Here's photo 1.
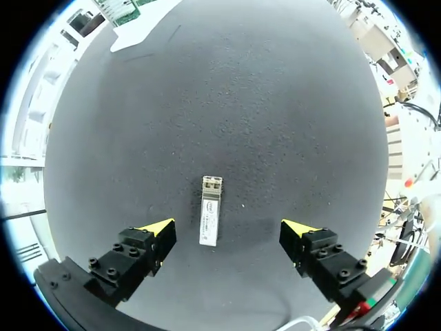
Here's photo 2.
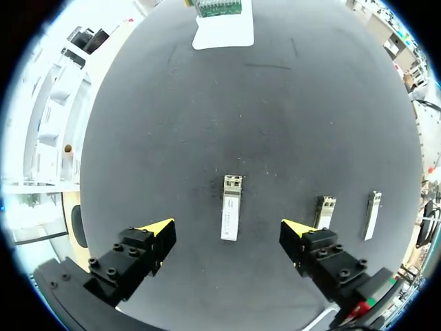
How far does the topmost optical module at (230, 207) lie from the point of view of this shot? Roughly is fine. Its depth is about 5 in.
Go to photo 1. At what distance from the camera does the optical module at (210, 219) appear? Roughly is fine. The depth is 4 in.
